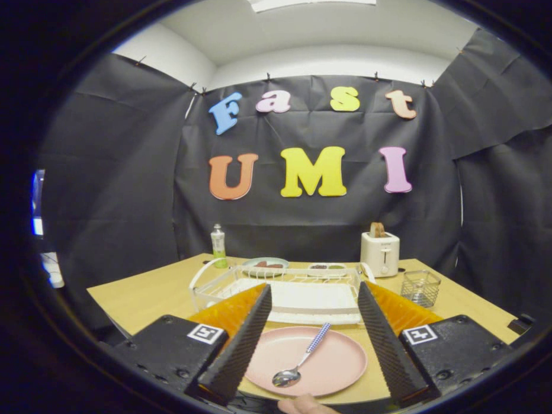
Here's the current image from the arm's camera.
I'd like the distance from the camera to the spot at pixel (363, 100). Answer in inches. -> 37.8
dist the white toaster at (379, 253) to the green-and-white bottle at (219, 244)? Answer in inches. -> 24.7
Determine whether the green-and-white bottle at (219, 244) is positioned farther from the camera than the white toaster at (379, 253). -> Yes.
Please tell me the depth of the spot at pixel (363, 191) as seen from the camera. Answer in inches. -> 36.4
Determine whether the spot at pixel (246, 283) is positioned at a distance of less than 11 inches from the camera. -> No.
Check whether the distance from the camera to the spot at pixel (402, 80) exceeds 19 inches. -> Yes.
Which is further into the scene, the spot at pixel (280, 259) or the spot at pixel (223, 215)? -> spot at pixel (223, 215)
